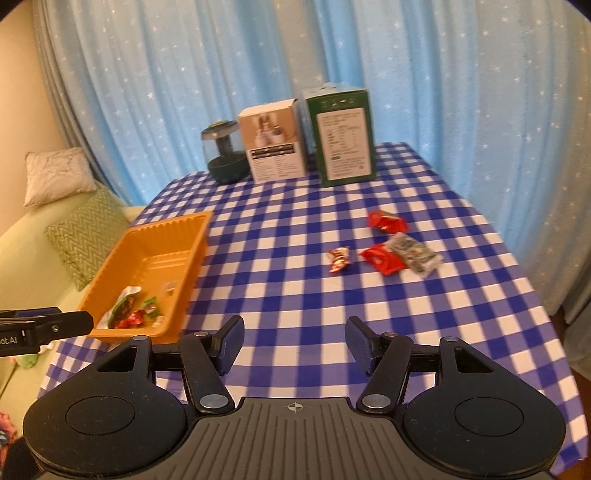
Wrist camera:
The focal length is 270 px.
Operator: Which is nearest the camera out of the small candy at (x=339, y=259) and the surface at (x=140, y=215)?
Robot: the small candy at (x=339, y=259)
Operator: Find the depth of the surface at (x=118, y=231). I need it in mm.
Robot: roughly 1190 mm
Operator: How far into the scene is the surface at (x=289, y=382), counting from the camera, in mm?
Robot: roughly 285 mm
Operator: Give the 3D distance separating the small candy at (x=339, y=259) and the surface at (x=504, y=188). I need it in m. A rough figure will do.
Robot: roughly 0.76 m
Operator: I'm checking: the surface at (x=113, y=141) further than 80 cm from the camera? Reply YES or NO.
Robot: YES
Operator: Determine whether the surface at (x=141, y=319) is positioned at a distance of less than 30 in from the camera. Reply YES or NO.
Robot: YES
